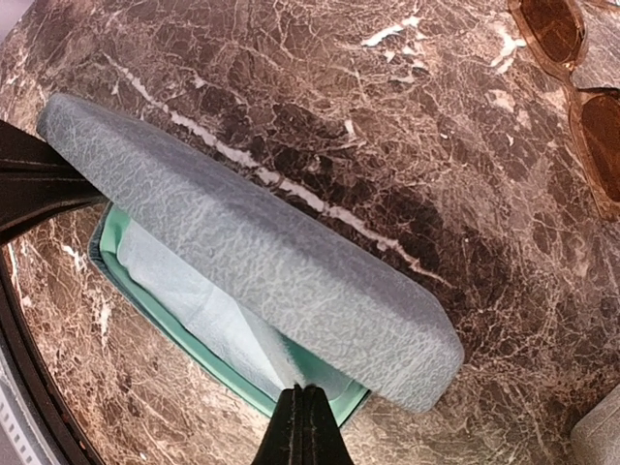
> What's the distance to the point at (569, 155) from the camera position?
12.9 centimetres
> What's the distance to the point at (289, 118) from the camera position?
16.1 centimetres
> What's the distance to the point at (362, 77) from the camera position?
15.6 centimetres
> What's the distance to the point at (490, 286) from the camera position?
13.3 centimetres
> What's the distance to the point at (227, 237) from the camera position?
7.0 centimetres
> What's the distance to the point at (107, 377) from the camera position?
16.8 centimetres
